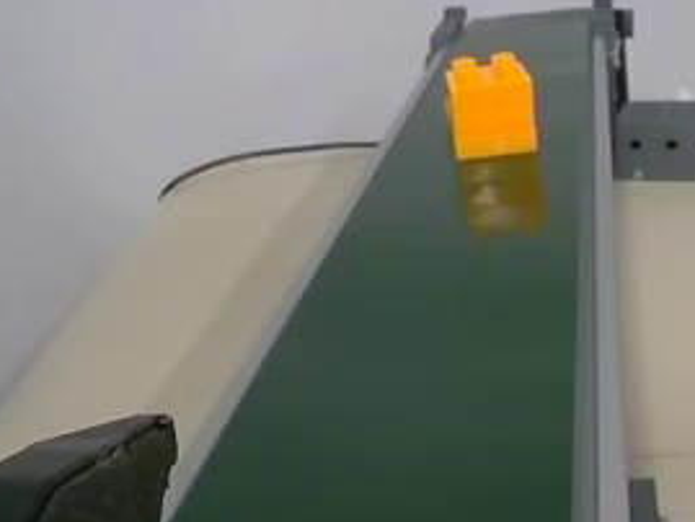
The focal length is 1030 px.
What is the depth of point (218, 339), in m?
0.46
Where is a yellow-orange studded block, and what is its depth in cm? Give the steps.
Location: (492, 96)
Edges: (448, 110), (532, 101)
Apparent span = sqrt((532 - 448)^2 + (110 - 101)^2) = 84 px
True span: about 3.4 cm
Depth = focal length * true span / apparent span = 1030 * 3.4 / 84 = 41.7 cm
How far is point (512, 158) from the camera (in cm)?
39.9
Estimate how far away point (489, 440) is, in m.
0.22
